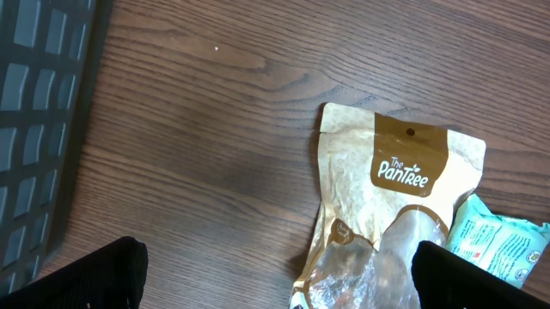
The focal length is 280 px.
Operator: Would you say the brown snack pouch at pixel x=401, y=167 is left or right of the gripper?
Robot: Right, as far as I can tell.
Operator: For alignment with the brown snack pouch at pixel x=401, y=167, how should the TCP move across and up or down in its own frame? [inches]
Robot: Move 4.1 inches right and 1.5 inches down.
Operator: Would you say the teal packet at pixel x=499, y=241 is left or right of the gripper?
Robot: Right, as far as I can tell.
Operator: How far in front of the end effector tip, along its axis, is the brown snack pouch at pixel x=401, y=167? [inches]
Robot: It's 5.1 inches.
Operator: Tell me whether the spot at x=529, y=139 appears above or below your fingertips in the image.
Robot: In the image, the spot at x=529, y=139 is above the fingertips.
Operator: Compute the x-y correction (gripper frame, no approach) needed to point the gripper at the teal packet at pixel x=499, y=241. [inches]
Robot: Move the gripper 7.7 inches right and 4.0 inches down.
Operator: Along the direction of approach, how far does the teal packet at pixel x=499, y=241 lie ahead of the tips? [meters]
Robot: Around 0.113 meters to go.
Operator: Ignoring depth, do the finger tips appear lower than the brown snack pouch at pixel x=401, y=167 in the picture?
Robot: Yes.
